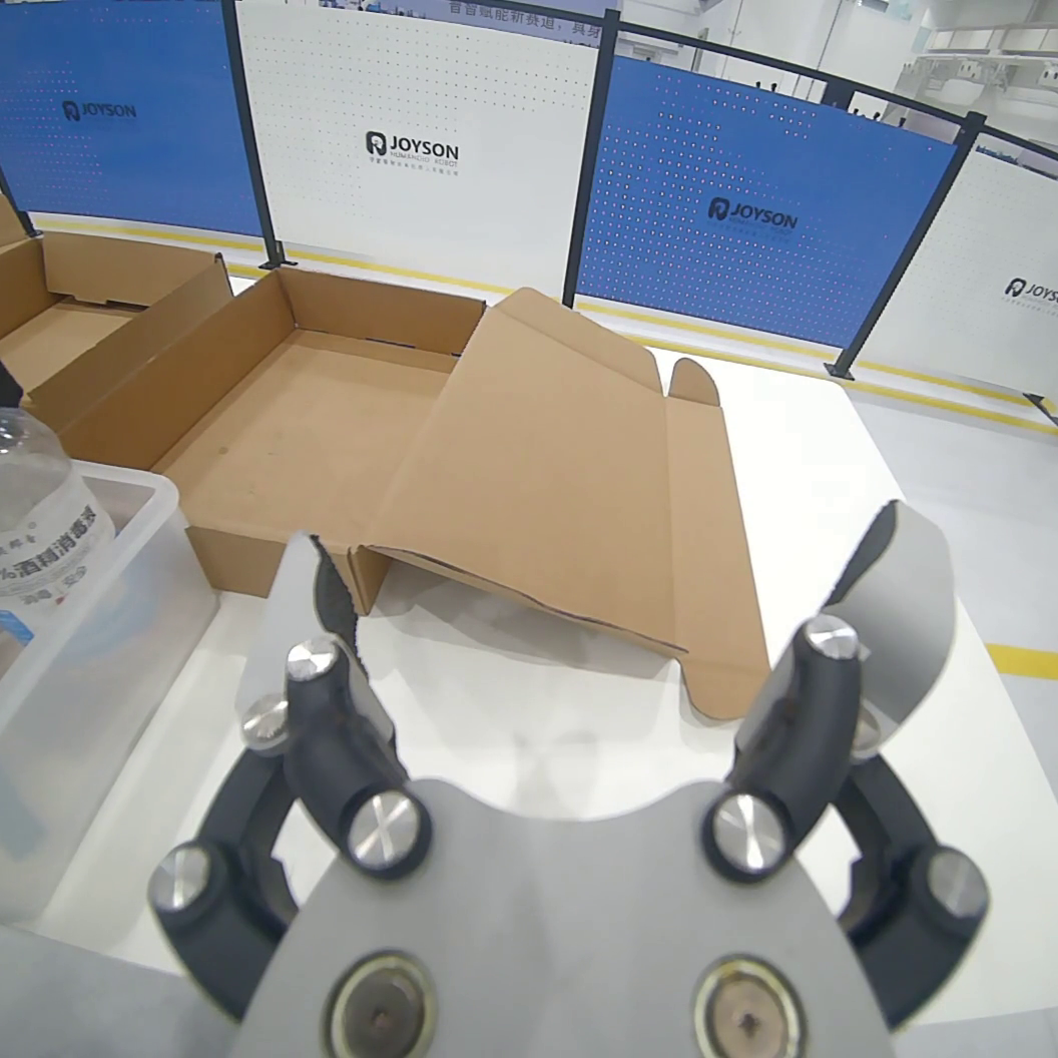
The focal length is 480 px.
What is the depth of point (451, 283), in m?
2.37
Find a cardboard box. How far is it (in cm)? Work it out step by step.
Position in the image: (534, 468)
Edges: (133, 375), (744, 535)
Size in the image = sqrt((744 - 133)^2 + (535 - 375)^2) = 632 px
Physical size: about 48.2 cm
Depth = focal length * physical size / size in the image = 480 * 48.2 / 632 = 36.6 cm
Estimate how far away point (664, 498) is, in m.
0.40
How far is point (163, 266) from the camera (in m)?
0.46
